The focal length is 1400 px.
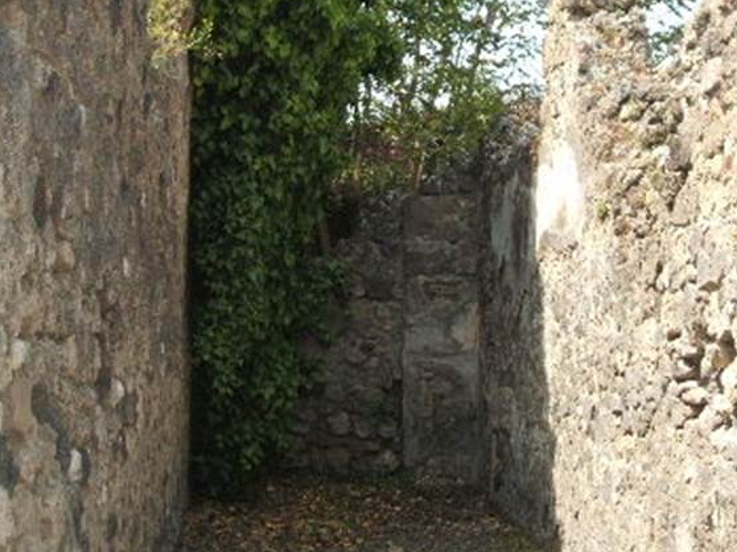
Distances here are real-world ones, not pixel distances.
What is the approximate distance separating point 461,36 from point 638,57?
18.0 ft

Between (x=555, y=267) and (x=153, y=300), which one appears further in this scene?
(x=555, y=267)

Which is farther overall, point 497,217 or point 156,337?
point 497,217

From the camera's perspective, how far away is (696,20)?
5388 mm

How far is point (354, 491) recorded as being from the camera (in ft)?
30.7

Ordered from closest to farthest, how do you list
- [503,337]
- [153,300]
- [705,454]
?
[705,454]
[153,300]
[503,337]

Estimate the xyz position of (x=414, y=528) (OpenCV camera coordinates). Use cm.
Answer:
(27, 150, 828)

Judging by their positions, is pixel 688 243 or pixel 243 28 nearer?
pixel 688 243

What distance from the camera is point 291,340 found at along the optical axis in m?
9.34

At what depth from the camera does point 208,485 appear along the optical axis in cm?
853

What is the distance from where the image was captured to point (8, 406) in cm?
285

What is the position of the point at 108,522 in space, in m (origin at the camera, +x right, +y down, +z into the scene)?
(-0.80, 0.76, 4.31)

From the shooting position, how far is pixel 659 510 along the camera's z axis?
219 inches

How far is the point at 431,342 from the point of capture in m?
9.96

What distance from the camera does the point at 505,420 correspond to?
8.84 meters

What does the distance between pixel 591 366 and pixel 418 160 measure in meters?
3.98

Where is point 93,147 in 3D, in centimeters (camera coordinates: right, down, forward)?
(-78, -37, 402)

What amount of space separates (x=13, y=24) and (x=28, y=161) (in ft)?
1.00

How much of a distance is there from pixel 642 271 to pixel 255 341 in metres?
3.27

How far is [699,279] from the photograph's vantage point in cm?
515

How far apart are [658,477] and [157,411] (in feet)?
7.12

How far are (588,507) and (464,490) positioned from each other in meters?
2.95

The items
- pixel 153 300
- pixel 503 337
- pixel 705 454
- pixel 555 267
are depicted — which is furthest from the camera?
pixel 503 337
